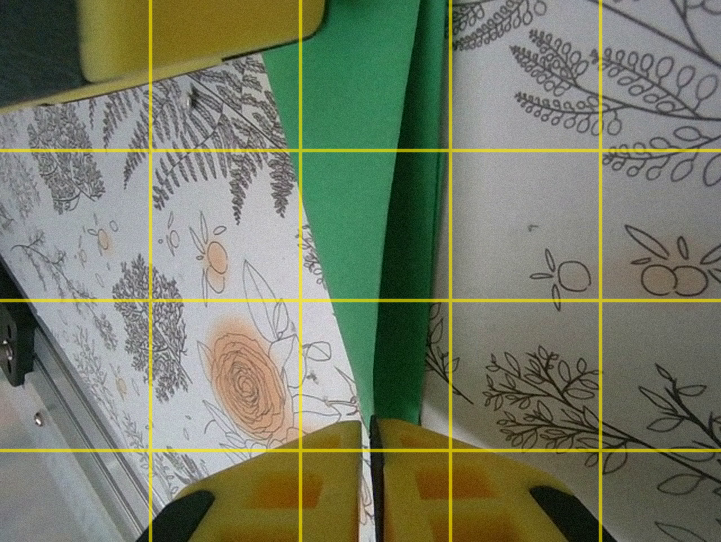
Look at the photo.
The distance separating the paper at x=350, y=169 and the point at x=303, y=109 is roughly 19 mm.
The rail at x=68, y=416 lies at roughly 268 mm from the camera.
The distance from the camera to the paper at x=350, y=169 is 97 mm.
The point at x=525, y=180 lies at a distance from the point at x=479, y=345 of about 35 mm.
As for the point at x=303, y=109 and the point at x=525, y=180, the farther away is the point at x=303, y=109.
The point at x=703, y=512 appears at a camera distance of 74 mm.
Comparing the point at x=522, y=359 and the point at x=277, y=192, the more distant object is the point at x=277, y=192.
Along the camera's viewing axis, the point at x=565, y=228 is 78 mm out.
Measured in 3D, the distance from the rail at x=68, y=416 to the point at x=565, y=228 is 306 mm.
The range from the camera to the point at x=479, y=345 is 93 mm.
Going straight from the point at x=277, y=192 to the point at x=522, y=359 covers 75 mm.
